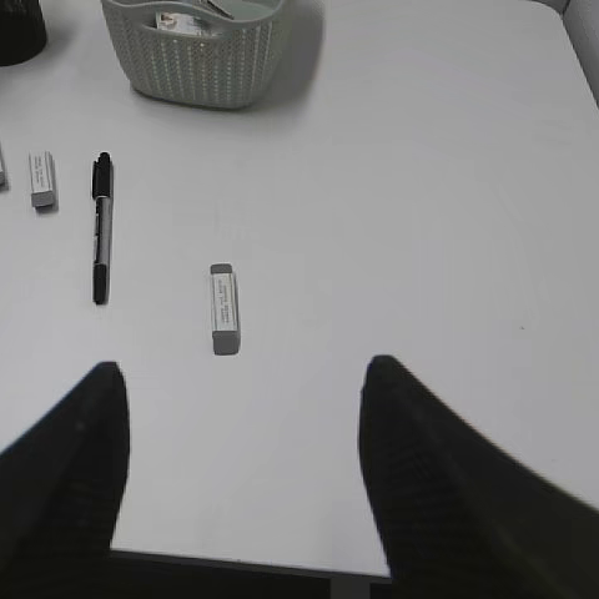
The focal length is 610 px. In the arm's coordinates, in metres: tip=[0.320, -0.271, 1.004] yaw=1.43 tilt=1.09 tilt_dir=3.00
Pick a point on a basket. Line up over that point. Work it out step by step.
Basket: pixel (209, 56)
Where the gripper would land: below the image
Error right in the image ≈ -0.023 m
Error up in the image ≈ 0.370 m
Image right, in the arm's axes = (cos(yaw), sin(yaw)) = (cos(1.43), sin(1.43)) = (0.140, 0.990)
Image up, in the arm's axes = (-sin(yaw), cos(yaw)) = (-0.990, 0.140)
Move = error right × image right + error up × image up = -0.023 × (0.140, 0.990) + 0.370 × (-0.990, 0.140) = (-0.370, 0.029) m
Goal = tip + move = (0.320, -0.271) + (-0.370, 0.029) = (-0.050, -0.242) m
Distance to move = √((-0.370)² + 0.029²) = 0.371 m
Lined up to begin with (within 0.02 m)? 0.371 ≥ 0.02, so no
